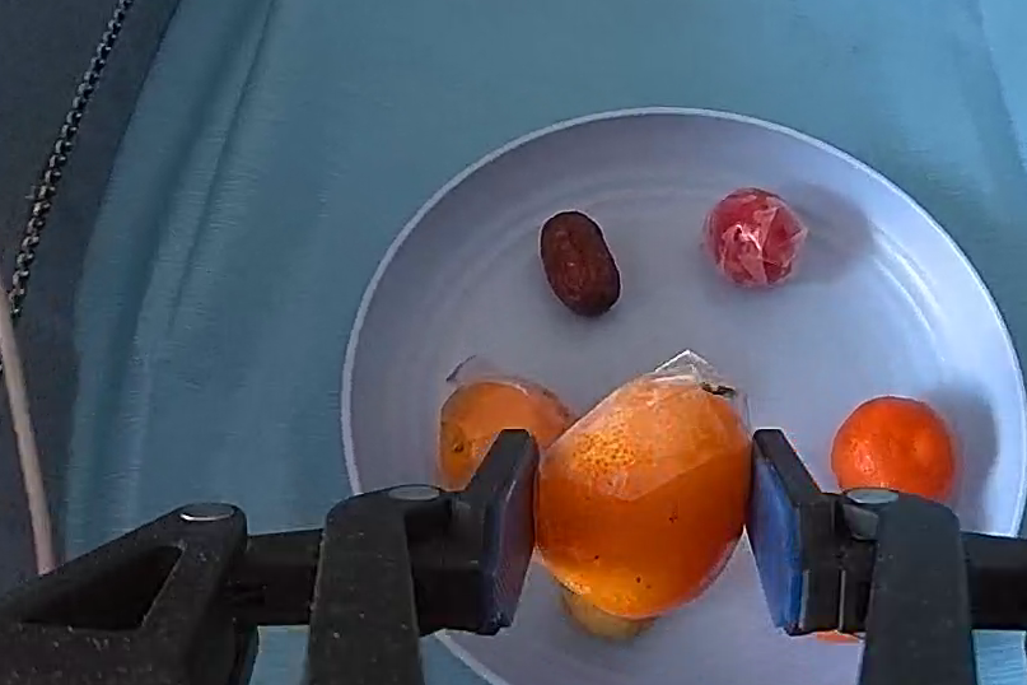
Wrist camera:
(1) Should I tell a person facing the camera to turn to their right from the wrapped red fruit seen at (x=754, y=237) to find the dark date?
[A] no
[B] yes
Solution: [B] yes
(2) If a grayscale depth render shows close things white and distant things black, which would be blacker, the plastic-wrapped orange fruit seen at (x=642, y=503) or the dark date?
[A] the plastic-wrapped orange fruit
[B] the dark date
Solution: [B] the dark date
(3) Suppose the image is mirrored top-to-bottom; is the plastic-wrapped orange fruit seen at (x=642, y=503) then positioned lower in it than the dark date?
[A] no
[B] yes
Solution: [A] no
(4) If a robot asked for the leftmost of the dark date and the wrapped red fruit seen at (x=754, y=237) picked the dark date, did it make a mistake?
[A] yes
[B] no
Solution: [B] no
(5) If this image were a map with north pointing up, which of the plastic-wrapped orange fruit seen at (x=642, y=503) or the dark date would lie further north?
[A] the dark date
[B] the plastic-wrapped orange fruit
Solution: [A] the dark date
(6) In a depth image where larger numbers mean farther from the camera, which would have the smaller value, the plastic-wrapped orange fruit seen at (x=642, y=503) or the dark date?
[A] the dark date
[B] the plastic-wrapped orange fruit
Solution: [B] the plastic-wrapped orange fruit
